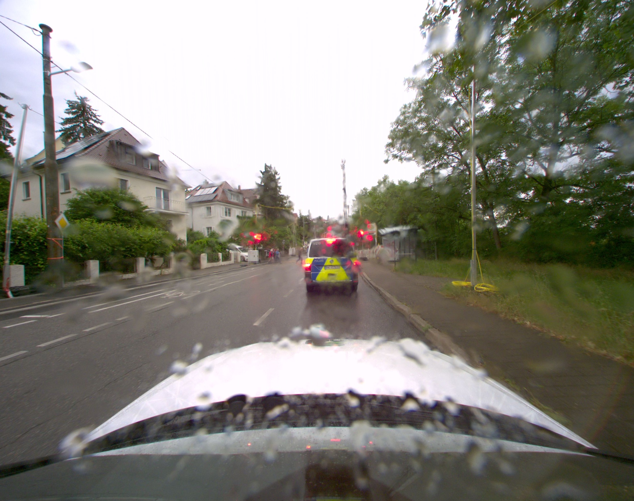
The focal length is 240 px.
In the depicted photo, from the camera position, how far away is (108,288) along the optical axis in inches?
364

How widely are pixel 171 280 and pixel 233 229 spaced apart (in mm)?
20264

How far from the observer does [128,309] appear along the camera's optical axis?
20.1 feet

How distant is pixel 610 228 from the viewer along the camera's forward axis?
905cm

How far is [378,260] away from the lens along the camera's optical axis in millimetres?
19679

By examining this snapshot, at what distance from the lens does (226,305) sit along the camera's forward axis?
6.59m

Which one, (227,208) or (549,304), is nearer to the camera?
(549,304)

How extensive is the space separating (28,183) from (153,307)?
25212 mm

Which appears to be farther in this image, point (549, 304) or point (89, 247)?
point (89, 247)

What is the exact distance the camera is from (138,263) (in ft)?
41.3

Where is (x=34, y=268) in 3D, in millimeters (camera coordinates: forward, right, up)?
(8503, -10284, -687)

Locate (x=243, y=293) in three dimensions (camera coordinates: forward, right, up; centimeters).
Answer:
(843, -275, -156)

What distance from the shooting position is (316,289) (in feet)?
26.0

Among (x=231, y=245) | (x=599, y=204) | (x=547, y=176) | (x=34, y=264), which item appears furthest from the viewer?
(x=231, y=245)

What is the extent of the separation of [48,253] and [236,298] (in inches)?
320

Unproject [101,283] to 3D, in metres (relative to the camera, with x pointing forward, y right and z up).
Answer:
(10.50, -9.75, -1.49)

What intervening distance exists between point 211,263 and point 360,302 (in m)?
16.2

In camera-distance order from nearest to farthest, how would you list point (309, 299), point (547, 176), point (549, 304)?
point (549, 304), point (309, 299), point (547, 176)

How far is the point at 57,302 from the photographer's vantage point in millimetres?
6889

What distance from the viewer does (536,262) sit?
41.0 ft

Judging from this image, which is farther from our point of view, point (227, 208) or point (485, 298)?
point (227, 208)

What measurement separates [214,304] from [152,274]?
30.8ft

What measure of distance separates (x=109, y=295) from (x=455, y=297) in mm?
11041
